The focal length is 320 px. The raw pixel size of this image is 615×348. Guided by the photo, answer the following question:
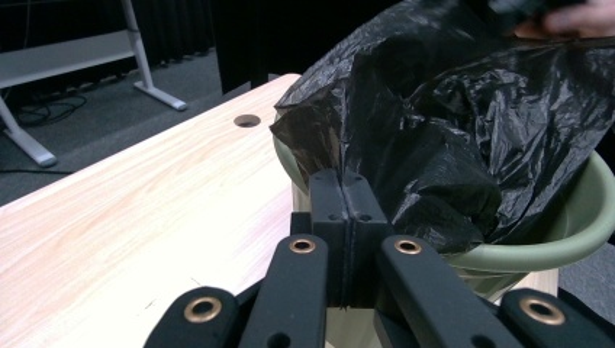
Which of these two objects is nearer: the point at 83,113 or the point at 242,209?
the point at 242,209

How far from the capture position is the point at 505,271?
13.9 cm

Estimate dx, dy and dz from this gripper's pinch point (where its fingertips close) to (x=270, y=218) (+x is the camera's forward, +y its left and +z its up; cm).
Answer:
(29.7, 5.8, -5.0)

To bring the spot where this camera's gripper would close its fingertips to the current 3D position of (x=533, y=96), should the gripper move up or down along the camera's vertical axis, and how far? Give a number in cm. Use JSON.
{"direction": "up", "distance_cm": 5.3}

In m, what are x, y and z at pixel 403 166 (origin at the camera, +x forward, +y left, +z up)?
(0.139, -0.042, 0.004)

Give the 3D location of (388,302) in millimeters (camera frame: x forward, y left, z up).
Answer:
(70, -18, -28)

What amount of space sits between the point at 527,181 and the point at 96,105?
7.669ft

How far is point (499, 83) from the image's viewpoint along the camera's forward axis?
0.187m

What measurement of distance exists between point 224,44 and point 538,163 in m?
1.685

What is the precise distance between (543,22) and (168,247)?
1.368ft

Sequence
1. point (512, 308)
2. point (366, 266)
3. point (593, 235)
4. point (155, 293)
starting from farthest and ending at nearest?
point (155, 293) → point (593, 235) → point (366, 266) → point (512, 308)

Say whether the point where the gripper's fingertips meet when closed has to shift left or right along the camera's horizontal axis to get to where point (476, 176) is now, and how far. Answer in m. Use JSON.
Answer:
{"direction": "right", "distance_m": 0.064}

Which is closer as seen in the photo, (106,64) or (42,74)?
(42,74)

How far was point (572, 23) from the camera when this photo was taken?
23.4 cm

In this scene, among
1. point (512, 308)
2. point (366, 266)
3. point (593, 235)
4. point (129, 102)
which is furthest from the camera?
point (129, 102)

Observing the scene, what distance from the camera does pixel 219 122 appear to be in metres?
0.584

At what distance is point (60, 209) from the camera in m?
0.399

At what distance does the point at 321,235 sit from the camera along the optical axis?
81 millimetres

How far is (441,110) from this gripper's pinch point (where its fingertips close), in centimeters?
10.5

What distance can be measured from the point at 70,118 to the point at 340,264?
225.7 centimetres

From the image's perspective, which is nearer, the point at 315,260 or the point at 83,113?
the point at 315,260

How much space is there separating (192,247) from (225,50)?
1496 mm

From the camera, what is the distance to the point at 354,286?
0.270 feet

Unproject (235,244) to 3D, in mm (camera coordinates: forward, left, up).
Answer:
(375, 86, -84)

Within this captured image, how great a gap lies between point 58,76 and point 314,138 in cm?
254.1

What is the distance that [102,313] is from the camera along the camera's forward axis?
302mm

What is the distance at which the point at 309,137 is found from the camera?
5.32 inches
